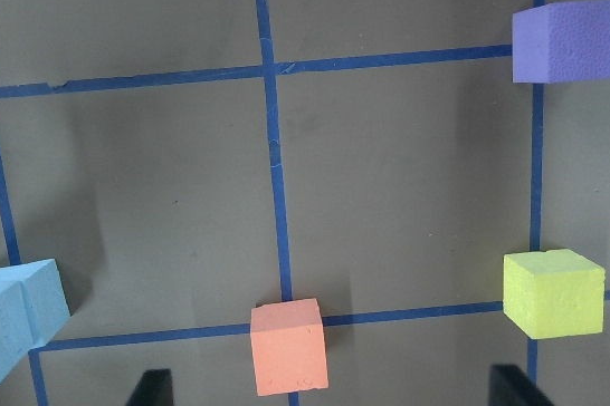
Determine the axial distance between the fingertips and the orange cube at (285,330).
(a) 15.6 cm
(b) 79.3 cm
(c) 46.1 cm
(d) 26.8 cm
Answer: d
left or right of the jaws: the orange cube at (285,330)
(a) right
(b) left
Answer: b
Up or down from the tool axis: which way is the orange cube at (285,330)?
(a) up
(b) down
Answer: b
